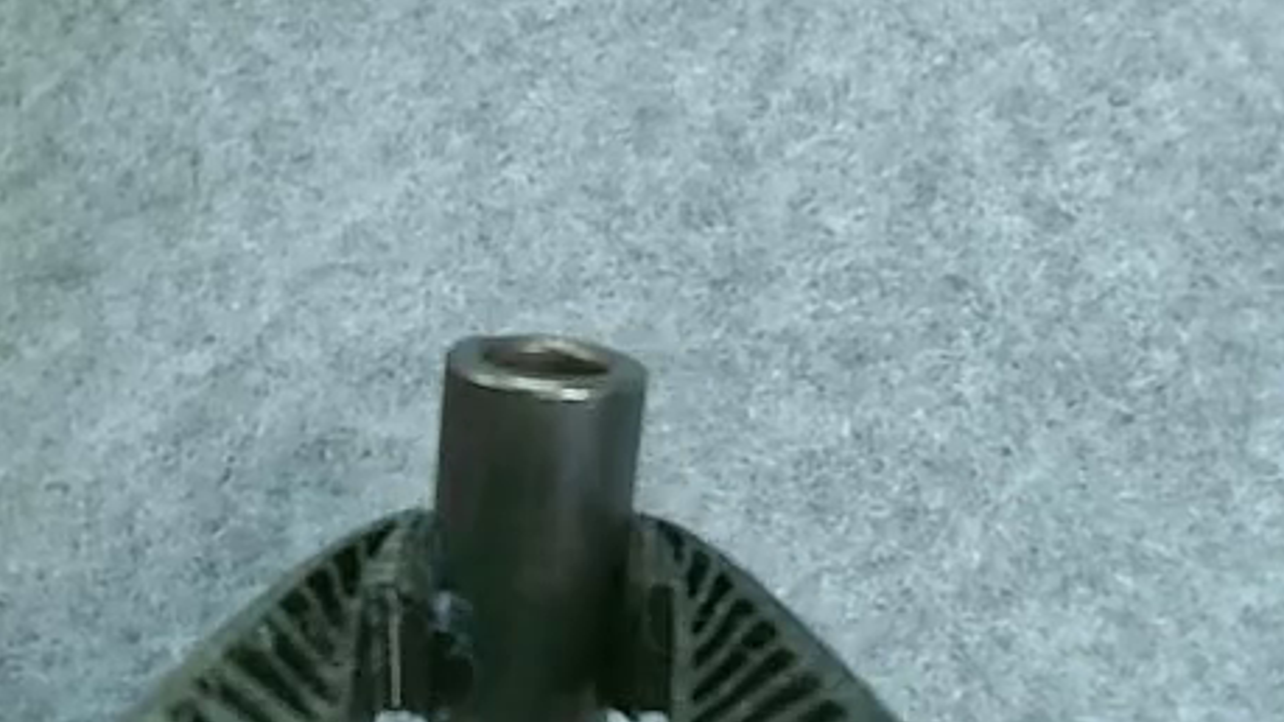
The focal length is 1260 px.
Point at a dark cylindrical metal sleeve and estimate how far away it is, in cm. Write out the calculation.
Pixel: (541, 432)
Opposite edges: (435, 536), (624, 555)
Apparent span = sqrt((624 - 435)**2 + (555 - 536)**2) = 190 px
Physical span ~ 1.8 cm
Distance from the camera = focal length * physical span / apparent span = 1260 * 1.8 / 190 = 11.9 cm
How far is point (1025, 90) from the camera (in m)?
0.219
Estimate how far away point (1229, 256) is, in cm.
20.6
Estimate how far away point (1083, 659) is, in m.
0.191
